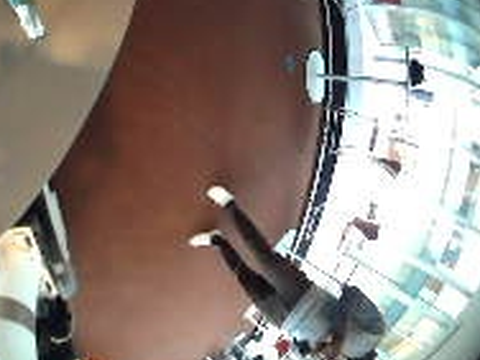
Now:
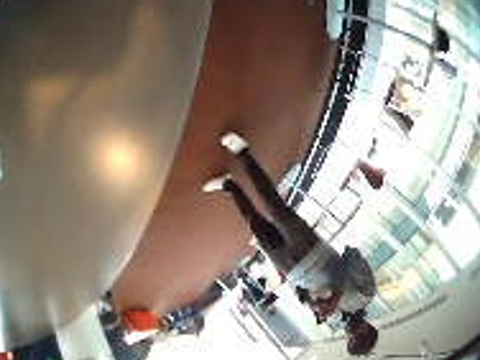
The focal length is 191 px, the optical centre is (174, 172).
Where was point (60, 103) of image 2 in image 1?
[67, 21]
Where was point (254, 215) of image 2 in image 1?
[242, 270]
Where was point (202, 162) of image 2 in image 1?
[188, 216]
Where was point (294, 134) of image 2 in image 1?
[285, 194]
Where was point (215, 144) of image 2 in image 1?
[202, 198]
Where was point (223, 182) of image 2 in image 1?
[210, 237]
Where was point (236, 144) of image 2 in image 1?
[222, 196]
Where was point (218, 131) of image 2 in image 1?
[203, 185]
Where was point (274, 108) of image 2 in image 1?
[260, 167]
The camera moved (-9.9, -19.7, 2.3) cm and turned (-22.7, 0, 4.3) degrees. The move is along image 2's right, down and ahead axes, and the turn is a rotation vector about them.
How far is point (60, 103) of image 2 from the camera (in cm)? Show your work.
In image 1: (67, 21)
Lens distortion: too large to triangulate
Depth by eye ≈ 6.6 cm
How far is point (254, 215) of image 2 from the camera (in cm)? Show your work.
In image 1: (242, 270)
Lens distortion: too large to triangulate
Depth by eye ≈ 130.1 cm
